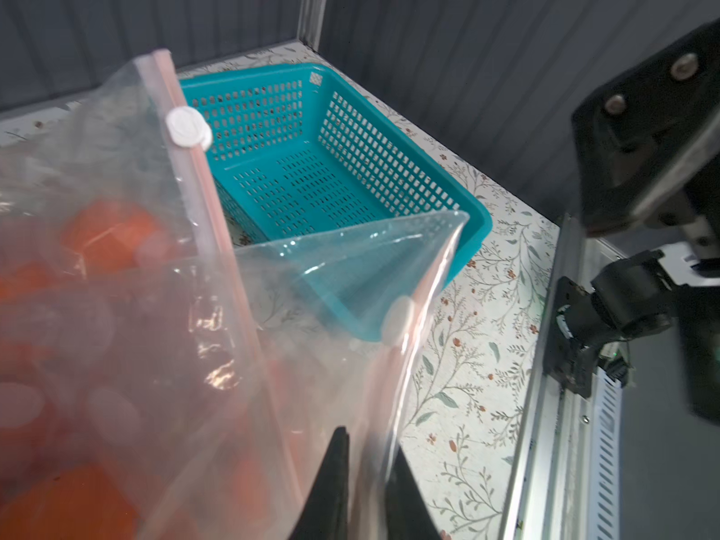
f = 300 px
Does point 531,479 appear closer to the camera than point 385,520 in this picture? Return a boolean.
False
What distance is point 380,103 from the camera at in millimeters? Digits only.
663
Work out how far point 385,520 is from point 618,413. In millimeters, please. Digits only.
525
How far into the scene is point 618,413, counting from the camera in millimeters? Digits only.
424
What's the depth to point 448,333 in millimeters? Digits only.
404
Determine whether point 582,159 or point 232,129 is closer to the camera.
point 582,159
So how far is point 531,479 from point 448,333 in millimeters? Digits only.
172
